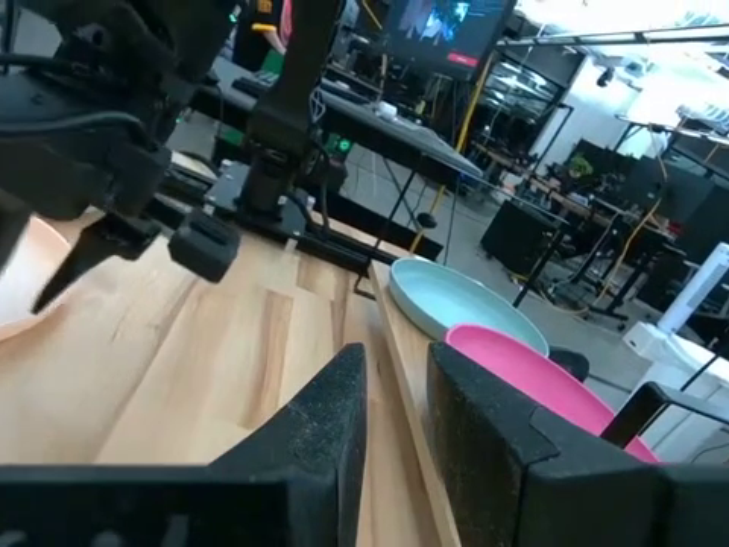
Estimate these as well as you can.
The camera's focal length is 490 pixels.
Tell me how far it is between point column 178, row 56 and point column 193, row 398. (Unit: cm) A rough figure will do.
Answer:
I get 21 cm.
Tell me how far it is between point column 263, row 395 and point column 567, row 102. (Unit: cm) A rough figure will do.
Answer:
I get 505 cm.
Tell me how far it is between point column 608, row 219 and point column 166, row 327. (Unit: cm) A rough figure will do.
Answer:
I get 397 cm.
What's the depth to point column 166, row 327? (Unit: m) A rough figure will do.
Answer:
Close to 0.38 m.
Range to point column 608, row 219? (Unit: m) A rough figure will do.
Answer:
Depth: 3.77 m.
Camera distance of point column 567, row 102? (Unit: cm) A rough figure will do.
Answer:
467 cm or so.
